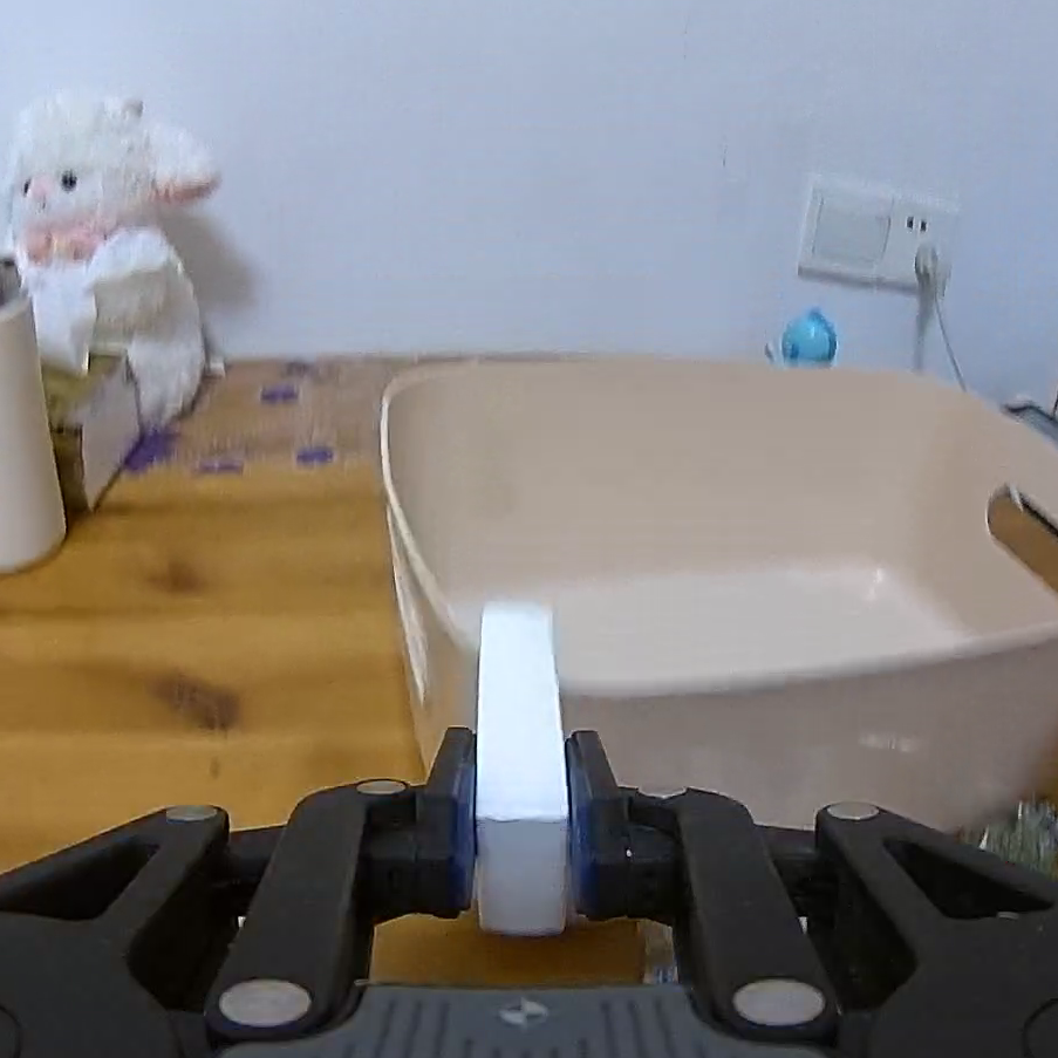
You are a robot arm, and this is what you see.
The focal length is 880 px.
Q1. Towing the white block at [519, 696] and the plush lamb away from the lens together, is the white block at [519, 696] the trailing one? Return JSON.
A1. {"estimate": "yes"}

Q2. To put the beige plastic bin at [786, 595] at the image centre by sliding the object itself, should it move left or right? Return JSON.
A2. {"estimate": "left"}

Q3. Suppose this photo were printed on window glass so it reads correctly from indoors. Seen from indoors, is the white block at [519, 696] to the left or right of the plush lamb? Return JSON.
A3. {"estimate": "right"}

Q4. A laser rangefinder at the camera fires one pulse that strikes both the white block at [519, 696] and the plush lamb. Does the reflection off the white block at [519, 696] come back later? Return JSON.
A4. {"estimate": "no"}

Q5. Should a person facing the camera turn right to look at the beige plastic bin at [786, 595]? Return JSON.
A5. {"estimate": "no"}

